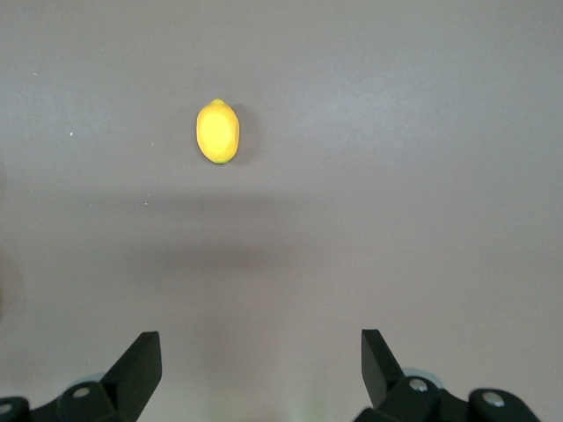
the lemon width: 5.9cm
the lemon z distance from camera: 47.0cm
